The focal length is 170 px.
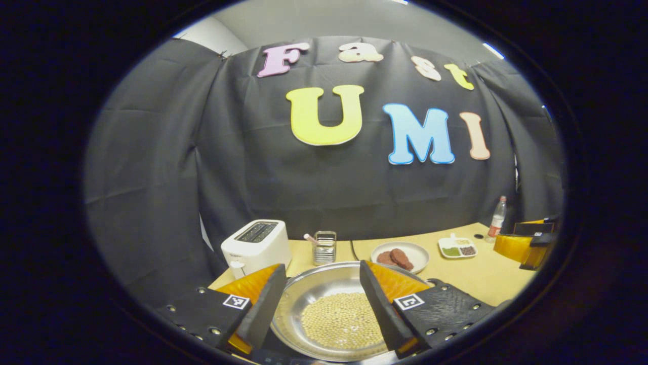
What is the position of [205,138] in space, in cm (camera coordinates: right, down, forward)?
(-62.8, -28.7, 65.9)

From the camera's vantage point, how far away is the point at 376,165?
673 mm

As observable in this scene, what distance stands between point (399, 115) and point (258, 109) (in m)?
0.669

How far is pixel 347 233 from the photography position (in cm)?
72.7

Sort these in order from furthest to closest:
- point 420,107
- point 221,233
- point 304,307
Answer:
1. point 221,233
2. point 420,107
3. point 304,307

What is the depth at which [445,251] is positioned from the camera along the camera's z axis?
17.16 inches

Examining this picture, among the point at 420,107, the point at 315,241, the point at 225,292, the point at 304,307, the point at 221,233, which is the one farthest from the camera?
the point at 221,233

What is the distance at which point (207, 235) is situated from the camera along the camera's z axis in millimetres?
711

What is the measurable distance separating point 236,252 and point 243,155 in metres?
0.530

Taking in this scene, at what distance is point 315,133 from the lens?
65.6 centimetres

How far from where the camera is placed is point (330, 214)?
2.338ft

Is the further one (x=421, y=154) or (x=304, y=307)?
(x=421, y=154)

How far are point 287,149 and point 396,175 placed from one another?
1.631 feet

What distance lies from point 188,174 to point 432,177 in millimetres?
1204

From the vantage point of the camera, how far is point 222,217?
0.705 m

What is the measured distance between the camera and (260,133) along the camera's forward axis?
0.667m

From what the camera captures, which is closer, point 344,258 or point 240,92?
point 344,258

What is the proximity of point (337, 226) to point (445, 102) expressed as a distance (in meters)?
0.982

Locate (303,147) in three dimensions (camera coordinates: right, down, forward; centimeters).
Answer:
(-8.7, -18.6, 66.8)

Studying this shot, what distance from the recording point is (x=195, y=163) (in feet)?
2.110

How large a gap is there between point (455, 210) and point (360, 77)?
927mm

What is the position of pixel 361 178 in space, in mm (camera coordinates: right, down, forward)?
(163, -39, 684)
